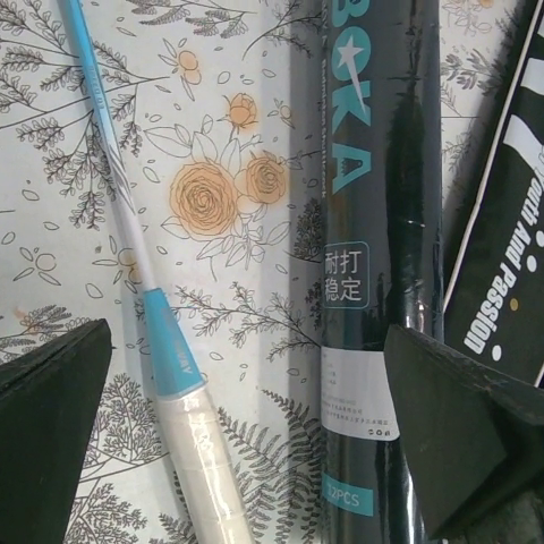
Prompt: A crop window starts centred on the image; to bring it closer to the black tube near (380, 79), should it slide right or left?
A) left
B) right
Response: B) right

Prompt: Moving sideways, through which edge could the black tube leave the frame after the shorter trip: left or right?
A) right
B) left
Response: A) right

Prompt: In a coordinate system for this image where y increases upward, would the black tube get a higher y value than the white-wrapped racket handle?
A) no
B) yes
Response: B) yes

